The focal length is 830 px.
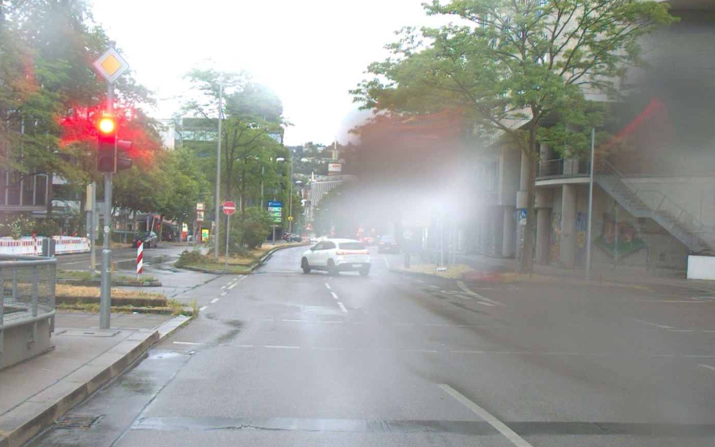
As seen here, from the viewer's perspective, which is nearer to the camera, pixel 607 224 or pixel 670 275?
pixel 670 275

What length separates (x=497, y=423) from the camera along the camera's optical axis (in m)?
7.42

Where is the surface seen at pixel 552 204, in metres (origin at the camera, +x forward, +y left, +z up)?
(53.53, -12.34, 1.10)

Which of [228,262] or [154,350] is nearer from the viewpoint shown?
[154,350]

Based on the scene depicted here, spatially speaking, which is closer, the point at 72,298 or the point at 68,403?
the point at 68,403

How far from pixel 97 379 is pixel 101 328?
5.28m

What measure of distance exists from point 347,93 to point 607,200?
50.0 ft

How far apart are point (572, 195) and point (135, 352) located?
3941 cm

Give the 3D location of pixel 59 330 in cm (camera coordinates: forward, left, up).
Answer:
(1178, 431, -148)

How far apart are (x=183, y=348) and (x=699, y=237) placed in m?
34.7

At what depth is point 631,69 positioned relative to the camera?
142 feet

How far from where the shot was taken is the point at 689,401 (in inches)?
343

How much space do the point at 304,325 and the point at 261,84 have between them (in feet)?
115

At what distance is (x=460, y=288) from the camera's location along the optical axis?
30.2 metres

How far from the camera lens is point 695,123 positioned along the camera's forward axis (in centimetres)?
5189

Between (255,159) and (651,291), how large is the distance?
33.0 m

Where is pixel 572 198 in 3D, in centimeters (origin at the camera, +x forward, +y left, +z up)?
(4681, -1188, 132)

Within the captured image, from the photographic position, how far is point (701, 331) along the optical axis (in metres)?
16.5

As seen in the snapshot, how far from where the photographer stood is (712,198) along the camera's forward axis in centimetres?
4080

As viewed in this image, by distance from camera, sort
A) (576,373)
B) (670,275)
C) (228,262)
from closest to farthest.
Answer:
(576,373), (670,275), (228,262)

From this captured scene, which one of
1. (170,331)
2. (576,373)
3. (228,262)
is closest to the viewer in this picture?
(576,373)

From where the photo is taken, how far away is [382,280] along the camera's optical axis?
3405cm

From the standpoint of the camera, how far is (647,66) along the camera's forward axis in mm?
36479
